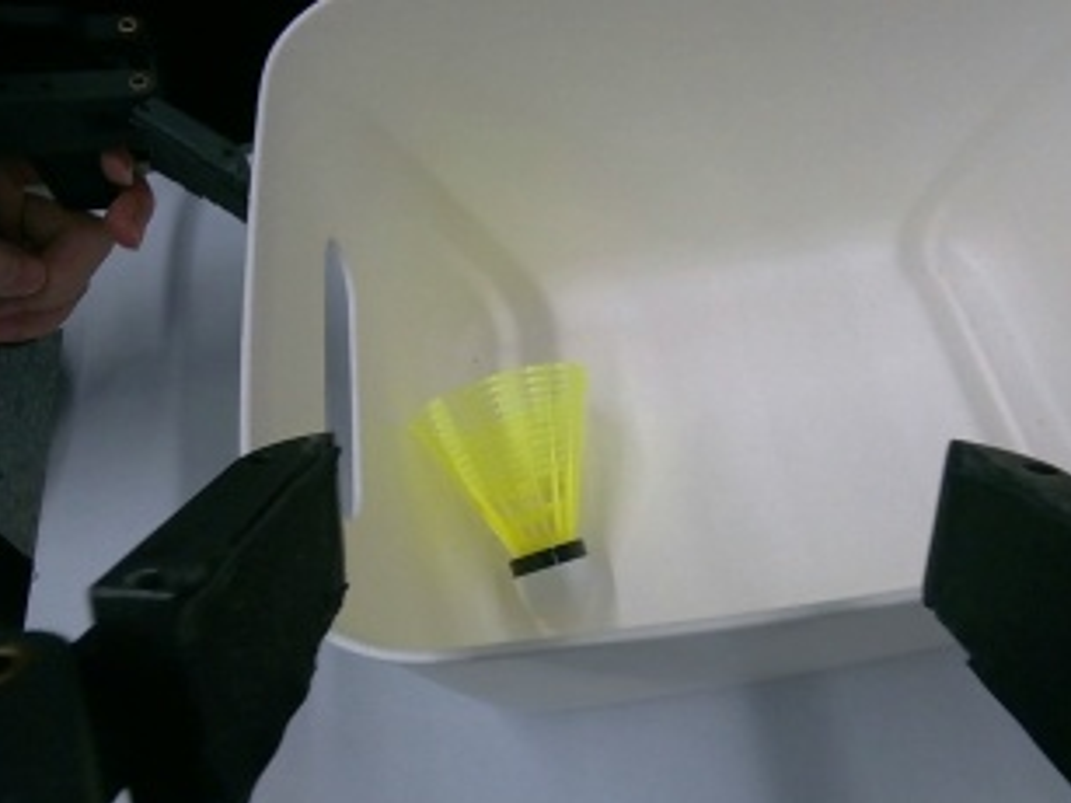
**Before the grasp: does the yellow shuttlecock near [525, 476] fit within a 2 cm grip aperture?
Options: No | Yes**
No

